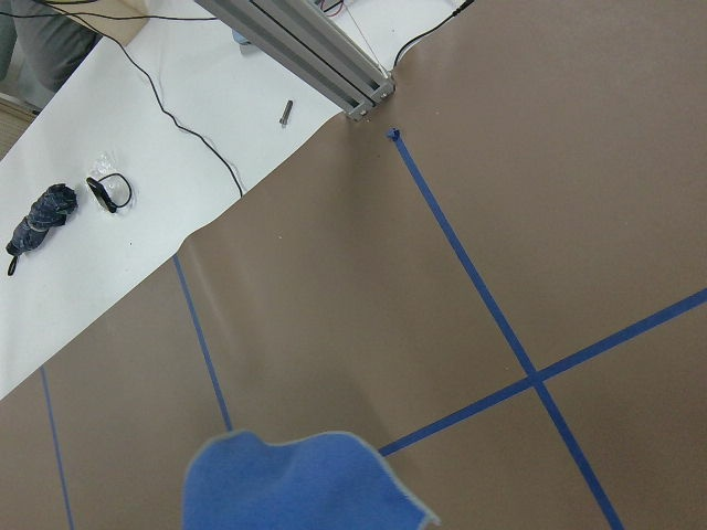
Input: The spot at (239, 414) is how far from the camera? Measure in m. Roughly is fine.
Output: About 0.70 m from the camera.
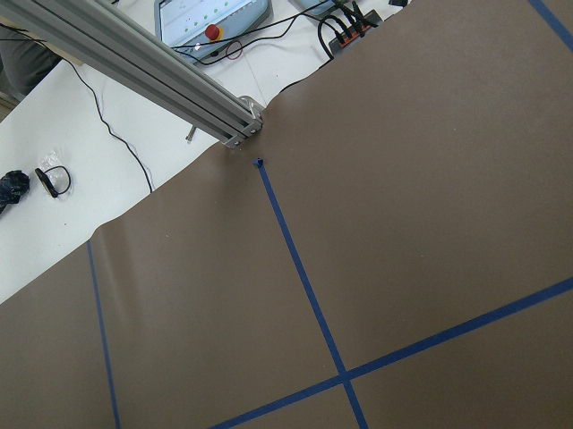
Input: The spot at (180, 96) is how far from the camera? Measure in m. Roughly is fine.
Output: About 0.52 m from the camera.
